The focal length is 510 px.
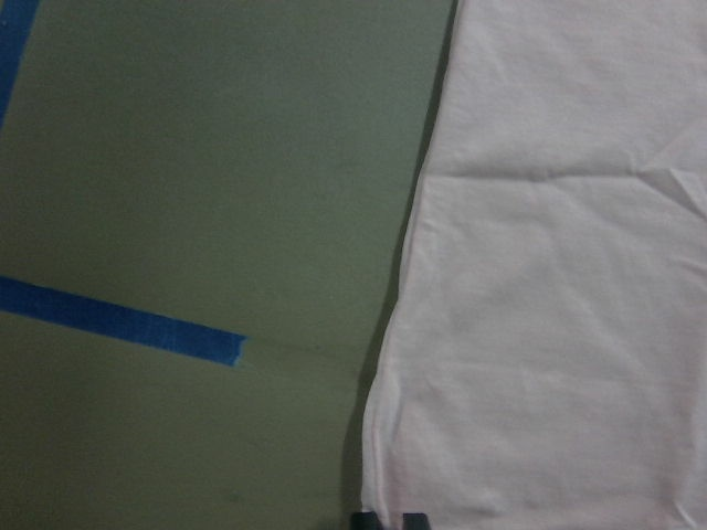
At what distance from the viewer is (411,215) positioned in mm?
169

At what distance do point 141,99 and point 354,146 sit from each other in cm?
6.9

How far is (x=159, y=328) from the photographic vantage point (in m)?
0.16

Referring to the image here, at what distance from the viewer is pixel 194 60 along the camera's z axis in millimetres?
165

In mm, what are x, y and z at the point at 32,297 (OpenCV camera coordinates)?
(-100, 9, 160)

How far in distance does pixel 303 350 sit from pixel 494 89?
10.8 centimetres

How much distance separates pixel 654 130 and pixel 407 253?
0.314 ft

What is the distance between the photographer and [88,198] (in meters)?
0.16

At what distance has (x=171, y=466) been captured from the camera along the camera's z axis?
161mm

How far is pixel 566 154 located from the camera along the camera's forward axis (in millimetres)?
172

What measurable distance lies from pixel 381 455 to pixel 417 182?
9.0cm

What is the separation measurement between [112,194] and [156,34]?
53 mm

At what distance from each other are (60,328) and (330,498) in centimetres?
10.1

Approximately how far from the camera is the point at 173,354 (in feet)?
0.53

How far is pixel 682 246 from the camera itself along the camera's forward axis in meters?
0.17

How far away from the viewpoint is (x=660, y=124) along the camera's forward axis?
17.6cm

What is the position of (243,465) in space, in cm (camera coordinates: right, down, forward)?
(-3.5, 6.3, 16.3)

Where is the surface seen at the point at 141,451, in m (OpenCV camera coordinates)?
(-0.066, 0.057, 0.161)
